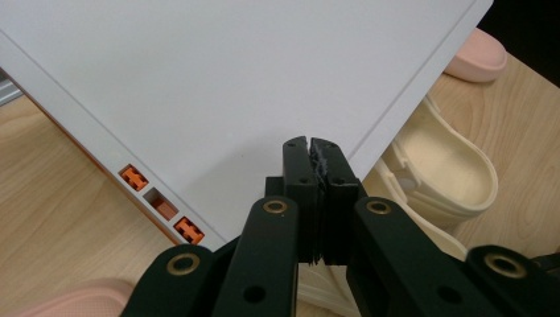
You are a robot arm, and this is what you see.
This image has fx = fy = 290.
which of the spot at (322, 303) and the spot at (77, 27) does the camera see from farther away The spot at (322, 303).
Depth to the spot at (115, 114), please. 11 centimetres.
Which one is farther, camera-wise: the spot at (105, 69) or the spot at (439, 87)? The spot at (439, 87).
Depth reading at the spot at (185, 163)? 11 centimetres.
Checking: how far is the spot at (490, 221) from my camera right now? 32 centimetres.
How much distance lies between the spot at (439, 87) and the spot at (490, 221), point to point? 18 centimetres.
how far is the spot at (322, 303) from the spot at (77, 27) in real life 25 centimetres.
